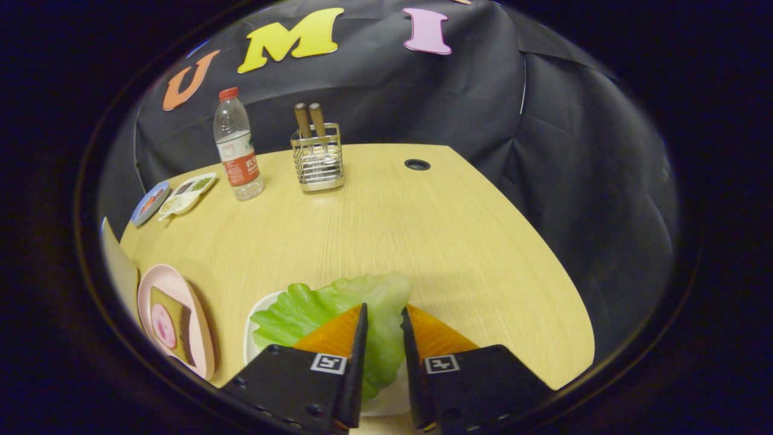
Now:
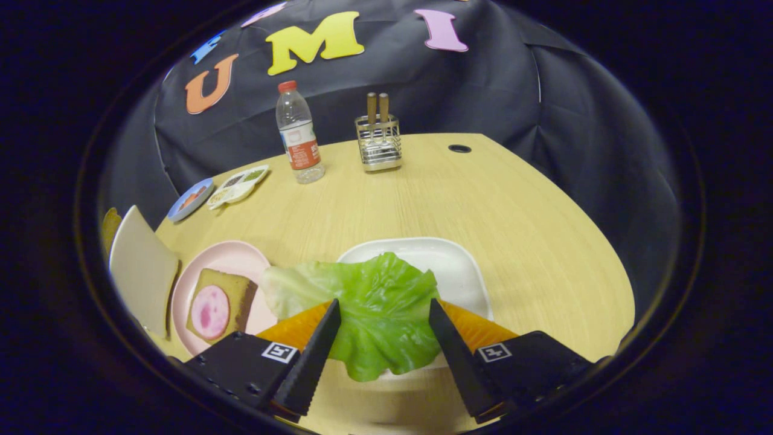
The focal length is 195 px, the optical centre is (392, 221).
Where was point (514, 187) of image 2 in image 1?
[470, 216]
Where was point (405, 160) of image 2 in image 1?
[350, 177]
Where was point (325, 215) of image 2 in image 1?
[249, 243]
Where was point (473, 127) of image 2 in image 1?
[441, 137]
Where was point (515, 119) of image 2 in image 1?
[490, 130]
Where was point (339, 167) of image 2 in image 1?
[277, 183]
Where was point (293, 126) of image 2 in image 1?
[228, 139]
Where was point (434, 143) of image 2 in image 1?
[390, 156]
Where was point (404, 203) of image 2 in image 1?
[329, 235]
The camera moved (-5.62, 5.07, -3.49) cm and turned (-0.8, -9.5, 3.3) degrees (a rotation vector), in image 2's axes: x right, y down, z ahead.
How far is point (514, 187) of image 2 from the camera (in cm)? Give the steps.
In image 1: (470, 216)
Lens distortion: too large to triangulate
Depth: about 30.5 cm
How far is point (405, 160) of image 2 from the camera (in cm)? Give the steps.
In image 1: (350, 177)
Lens distortion: too large to triangulate
Depth: about 41.0 cm
